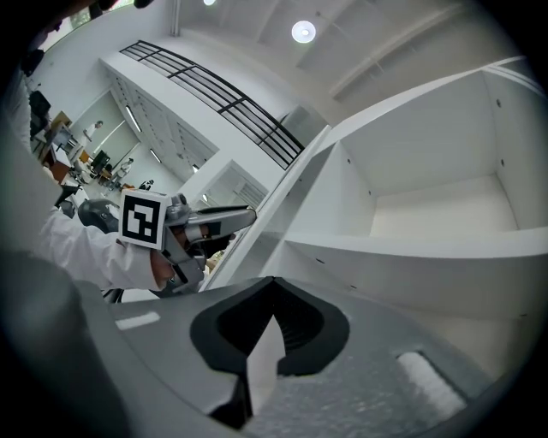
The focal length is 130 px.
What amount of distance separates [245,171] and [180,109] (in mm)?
1386

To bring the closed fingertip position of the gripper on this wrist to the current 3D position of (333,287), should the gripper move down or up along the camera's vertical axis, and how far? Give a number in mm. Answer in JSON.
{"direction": "down", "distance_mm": 95}

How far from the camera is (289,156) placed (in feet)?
7.026

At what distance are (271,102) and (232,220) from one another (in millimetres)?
3485

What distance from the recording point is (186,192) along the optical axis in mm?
1294

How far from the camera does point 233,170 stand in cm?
189.5

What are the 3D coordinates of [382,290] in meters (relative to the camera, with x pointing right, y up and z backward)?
(0.162, -0.113, -0.145)

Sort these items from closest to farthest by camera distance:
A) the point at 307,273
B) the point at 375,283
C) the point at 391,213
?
the point at 375,283, the point at 307,273, the point at 391,213

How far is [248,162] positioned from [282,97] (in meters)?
2.468

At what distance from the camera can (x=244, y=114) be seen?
72.97 inches

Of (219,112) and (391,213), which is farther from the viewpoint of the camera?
(219,112)

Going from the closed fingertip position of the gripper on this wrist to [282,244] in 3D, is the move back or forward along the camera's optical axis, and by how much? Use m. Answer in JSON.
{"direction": "forward", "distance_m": 0.089}

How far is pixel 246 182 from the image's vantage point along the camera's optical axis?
200.3 cm

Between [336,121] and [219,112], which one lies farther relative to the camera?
[336,121]

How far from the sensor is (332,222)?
0.249 meters

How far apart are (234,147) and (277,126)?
3.583 feet

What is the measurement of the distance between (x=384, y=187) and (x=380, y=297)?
0.312 m

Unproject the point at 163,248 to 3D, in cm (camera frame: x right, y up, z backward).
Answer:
(-13.3, -4.0, -12.5)

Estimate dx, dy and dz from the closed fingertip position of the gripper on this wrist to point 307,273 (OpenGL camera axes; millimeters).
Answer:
(65, -48, -103)

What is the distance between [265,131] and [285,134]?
394 millimetres

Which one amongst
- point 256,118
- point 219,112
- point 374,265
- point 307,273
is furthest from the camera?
point 256,118

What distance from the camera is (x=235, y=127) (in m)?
1.600

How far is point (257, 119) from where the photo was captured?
1987 mm

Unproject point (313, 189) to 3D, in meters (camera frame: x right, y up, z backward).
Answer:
(0.074, 0.049, -0.235)

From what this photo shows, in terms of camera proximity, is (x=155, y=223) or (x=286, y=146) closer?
(x=155, y=223)

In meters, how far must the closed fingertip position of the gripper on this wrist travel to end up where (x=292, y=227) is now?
0.111

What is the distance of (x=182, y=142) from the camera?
7.860 ft
